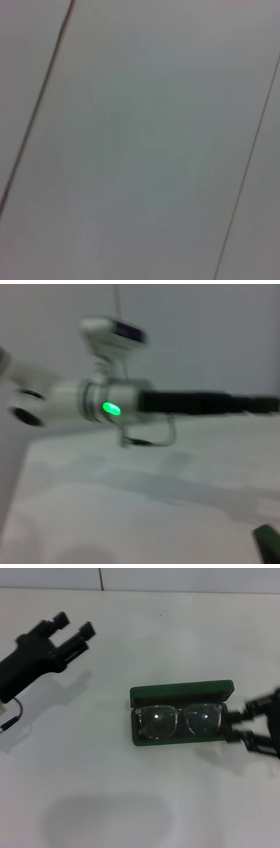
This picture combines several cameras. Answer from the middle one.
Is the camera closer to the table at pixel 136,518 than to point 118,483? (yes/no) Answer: Yes.
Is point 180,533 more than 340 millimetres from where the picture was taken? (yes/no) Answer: Yes.
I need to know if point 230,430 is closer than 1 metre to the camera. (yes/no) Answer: Yes.
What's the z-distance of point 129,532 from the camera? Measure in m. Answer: I'd estimate 0.447 metres.
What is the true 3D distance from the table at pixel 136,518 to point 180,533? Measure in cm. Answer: Just about 6.4 centimetres.
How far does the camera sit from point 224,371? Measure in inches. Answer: 30.3 inches.
